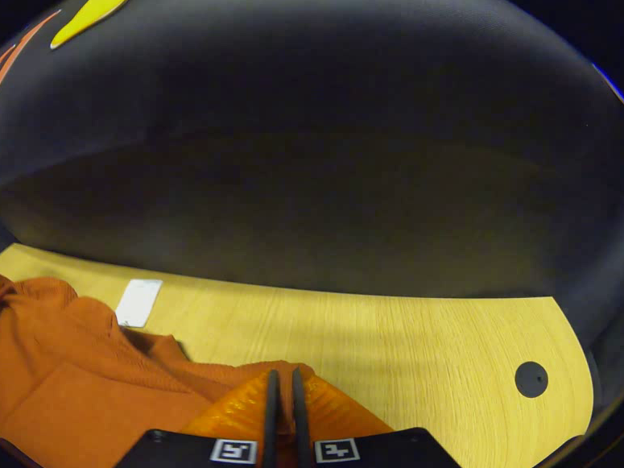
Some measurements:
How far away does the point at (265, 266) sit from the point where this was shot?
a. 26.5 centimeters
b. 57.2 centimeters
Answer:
a
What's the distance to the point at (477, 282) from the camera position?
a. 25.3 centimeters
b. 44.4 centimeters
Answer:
a
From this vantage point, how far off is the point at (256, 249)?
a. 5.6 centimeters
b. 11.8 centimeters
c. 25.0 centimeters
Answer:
c
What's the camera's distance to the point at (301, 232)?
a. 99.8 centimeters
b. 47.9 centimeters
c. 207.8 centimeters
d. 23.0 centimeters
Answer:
d
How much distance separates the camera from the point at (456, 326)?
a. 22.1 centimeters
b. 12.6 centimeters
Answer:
a
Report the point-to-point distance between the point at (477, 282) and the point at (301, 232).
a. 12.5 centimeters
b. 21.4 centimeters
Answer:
b
